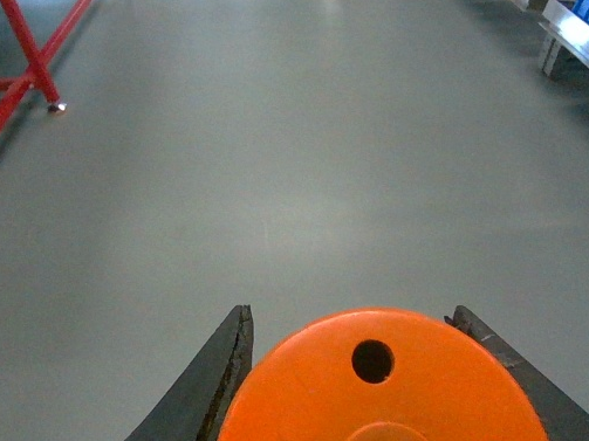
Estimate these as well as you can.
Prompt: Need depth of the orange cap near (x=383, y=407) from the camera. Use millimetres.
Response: 62 mm.

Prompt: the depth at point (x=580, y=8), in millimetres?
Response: 1700 mm.

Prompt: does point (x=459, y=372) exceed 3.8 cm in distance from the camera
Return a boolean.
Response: True

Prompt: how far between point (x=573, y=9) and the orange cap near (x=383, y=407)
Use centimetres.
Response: 213.8 cm.

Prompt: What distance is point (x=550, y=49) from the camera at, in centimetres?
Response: 209.9 cm.

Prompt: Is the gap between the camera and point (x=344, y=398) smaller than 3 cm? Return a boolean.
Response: False

